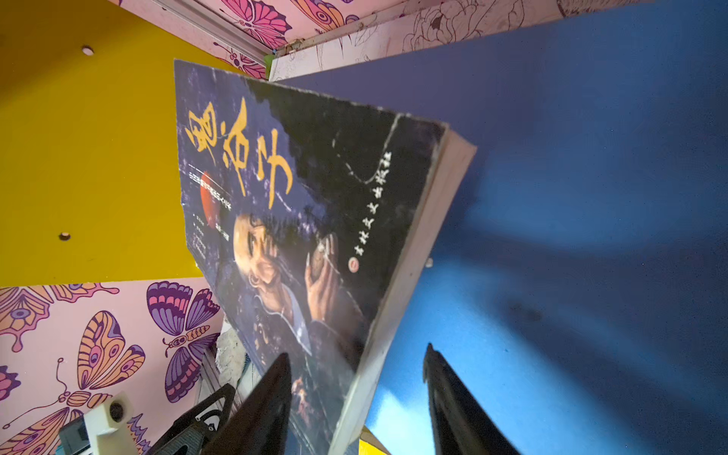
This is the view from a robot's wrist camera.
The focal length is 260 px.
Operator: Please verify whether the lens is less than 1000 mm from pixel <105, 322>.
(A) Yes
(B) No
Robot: (A)
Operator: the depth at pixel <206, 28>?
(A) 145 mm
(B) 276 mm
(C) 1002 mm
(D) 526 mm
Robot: (D)
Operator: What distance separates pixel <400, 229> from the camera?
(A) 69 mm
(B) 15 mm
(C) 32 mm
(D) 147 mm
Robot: (A)
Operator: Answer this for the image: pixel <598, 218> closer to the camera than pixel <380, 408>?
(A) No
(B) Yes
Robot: (B)
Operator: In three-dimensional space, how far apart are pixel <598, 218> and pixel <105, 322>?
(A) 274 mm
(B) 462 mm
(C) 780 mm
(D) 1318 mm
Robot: (C)
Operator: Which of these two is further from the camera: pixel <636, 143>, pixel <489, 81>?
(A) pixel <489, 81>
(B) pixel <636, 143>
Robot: (A)
